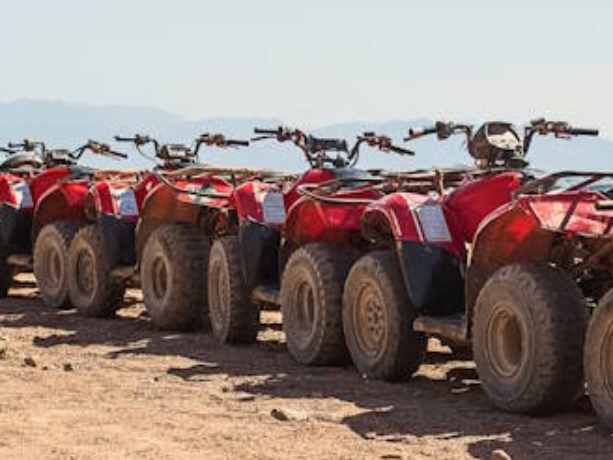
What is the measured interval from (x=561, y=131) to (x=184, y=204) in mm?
4487

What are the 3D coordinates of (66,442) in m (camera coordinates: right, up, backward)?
(-1.18, -1.04, -8.40)

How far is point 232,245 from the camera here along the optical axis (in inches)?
517

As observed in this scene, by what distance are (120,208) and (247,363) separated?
355 cm

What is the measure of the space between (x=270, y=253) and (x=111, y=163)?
20.0 feet

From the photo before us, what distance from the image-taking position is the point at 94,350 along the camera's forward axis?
1284cm

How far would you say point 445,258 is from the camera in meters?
10.5

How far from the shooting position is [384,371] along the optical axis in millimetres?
10759

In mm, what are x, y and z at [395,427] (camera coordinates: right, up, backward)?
(467, -1037, -8942)

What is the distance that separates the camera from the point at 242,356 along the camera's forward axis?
12451 mm

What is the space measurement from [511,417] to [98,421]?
87.9 inches

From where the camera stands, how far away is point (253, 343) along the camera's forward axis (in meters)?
13.2

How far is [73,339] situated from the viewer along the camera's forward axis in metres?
13.7

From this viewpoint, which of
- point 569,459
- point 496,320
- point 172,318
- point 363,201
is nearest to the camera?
point 569,459

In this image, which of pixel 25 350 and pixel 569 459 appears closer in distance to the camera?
pixel 569 459

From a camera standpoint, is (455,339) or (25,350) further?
(25,350)

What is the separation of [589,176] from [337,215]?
2.93m

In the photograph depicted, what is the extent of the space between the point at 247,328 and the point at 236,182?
5.47ft

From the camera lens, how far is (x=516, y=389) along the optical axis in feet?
30.4

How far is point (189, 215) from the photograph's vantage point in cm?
1443

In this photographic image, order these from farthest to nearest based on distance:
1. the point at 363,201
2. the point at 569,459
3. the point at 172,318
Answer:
the point at 172,318, the point at 363,201, the point at 569,459

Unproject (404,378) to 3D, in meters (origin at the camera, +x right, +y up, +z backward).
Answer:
(0.62, -0.94, -10.79)

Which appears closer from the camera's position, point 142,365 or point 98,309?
point 142,365
